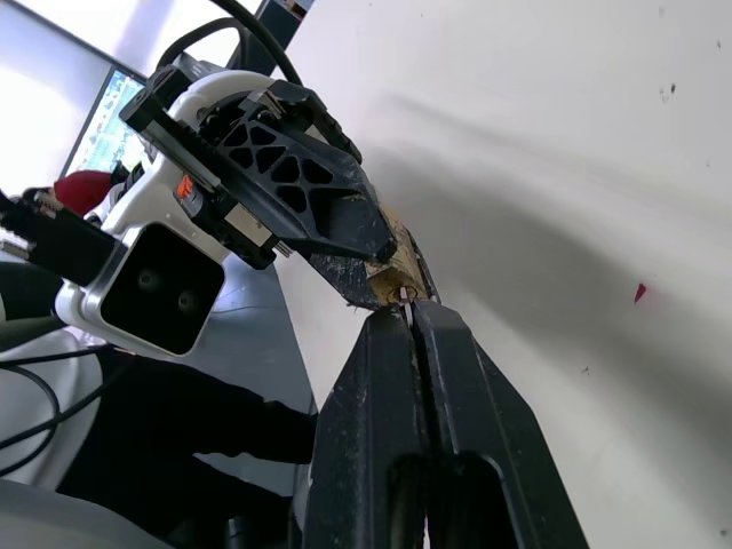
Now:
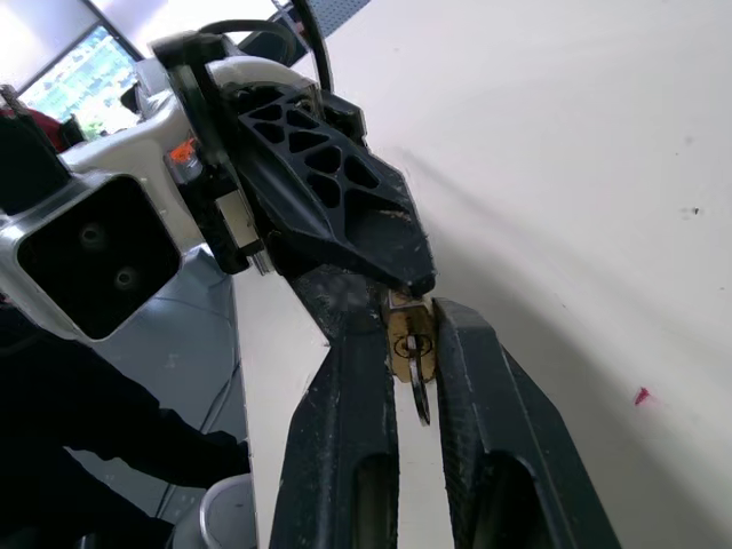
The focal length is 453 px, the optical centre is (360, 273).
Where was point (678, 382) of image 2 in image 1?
[678, 268]
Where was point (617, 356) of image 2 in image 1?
[617, 257]
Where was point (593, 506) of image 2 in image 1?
on the gripper
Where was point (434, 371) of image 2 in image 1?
on the gripper
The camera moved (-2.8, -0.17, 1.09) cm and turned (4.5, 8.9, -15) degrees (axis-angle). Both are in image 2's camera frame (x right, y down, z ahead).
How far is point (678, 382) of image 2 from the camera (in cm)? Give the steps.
In image 1: (678, 268)
Lens distortion: small
Corrected for the turn = (678, 268) rotated by (-4.5, -8.9, 15) degrees = (573, 370)
Disparity in x = 573 - 678 = -105 px
Pixels from centre = 573 - 360 = 213 px
Depth = (focal length * move right - pixels from centre * move ahead) / disparity = (453 * (-2.8) - 213 * 1.09) / (-105) = (-1268.4 - 232.17) / (-105) = -1500.57 / (-105) = 14.3 cm
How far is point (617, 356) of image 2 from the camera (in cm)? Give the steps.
In image 1: (617, 257)
Lens distortion: small
Corrected for the turn = (617, 257) rotated by (-4.5, -8.9, 15) degrees = (524, 346)
Disparity in x = 524 - 617 = -93 px
Pixels from centre = 524 - 360 = 164 px
Depth = (focal length * move right - pixels from centre * move ahead) / disparity = (453 * (-2.8) - 164 * 1.09) / (-93) = (-1268.4 - 178.76) / (-93) = -1447.16 / (-93) = 15.6 cm
